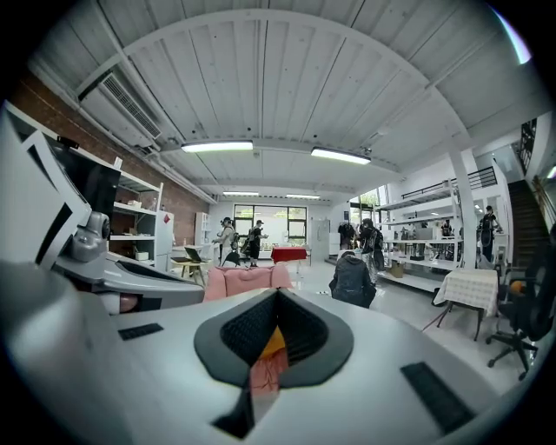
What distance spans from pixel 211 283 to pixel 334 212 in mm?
5247

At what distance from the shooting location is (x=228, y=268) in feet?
3.257

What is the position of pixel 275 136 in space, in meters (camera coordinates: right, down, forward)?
(-0.059, -1.597, 2.115)

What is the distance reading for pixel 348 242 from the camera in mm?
5397

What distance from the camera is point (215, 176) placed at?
3.774 metres

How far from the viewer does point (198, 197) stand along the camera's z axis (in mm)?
4591

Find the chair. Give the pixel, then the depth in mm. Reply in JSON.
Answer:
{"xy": [248, 281], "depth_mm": 952}

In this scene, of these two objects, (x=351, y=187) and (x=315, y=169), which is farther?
(x=351, y=187)

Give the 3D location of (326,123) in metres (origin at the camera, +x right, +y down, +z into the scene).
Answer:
(0.757, -1.620, 1.751)

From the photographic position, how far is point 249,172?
3.605m

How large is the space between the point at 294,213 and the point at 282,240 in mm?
1125

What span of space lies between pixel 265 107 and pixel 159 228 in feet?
8.964

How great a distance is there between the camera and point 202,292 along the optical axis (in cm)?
11.6

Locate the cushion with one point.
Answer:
(274, 343)

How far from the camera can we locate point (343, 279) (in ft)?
4.972

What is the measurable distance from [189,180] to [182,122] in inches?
102.47

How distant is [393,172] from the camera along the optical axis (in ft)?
8.267

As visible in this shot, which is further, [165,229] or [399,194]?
[399,194]

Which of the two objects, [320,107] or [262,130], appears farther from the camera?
[262,130]
